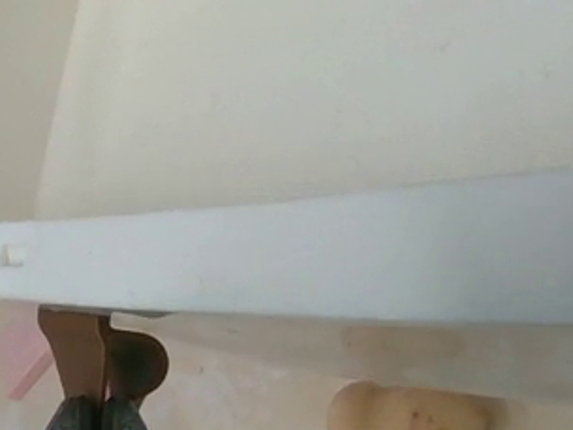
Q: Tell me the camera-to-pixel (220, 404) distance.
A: 39.8cm
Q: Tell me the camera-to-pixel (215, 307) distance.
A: 10.6cm
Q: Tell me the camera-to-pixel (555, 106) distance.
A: 18.9cm
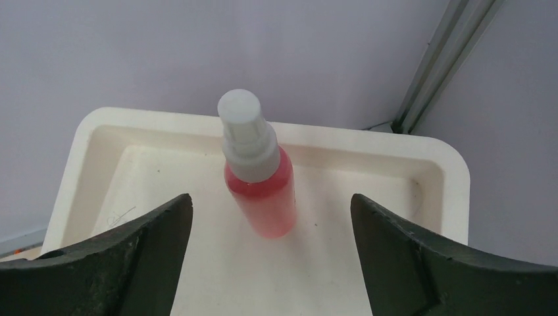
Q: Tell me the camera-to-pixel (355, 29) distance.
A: 27.9cm
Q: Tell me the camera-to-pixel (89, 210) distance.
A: 21.8cm
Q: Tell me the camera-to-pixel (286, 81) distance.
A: 32.5cm
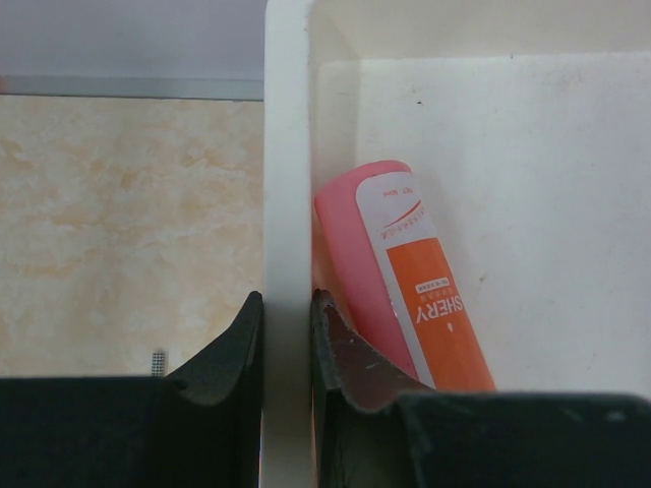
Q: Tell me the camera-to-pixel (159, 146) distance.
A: 42.6cm
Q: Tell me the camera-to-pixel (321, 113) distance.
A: 18.3cm
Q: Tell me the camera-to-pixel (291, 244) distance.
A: 13.5cm
